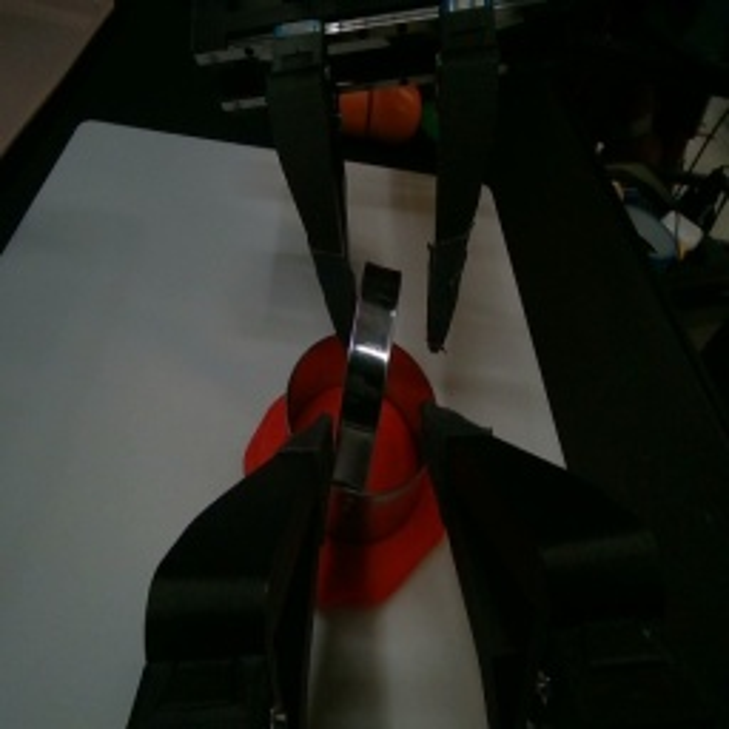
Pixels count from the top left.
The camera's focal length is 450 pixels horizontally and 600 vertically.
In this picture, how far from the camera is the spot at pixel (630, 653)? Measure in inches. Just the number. 2.7
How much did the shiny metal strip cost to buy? The photo can't show what the shiny metal piece cost.
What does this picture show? Dark gripper fingers reach in from the top and bottom around a shiny metal piece above a red object and a clear round container on a pale board.
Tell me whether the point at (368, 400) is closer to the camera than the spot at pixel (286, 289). yep
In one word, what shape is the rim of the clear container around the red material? Round
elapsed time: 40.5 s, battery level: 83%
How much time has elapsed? The elapsed time is 40.5 s.
